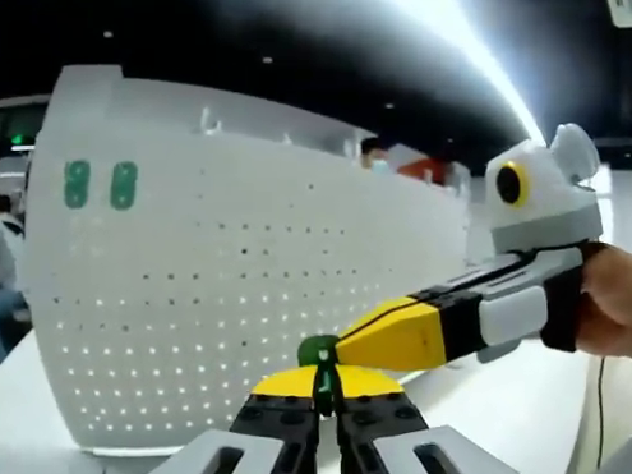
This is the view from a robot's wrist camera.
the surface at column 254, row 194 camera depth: 28 cm.
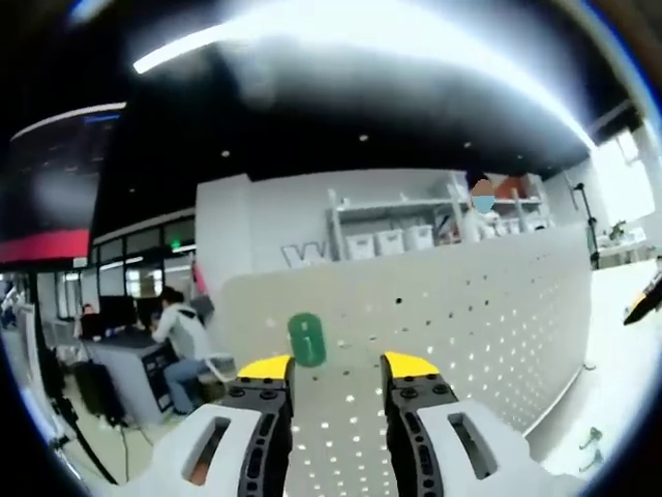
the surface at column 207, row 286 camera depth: 231 cm.
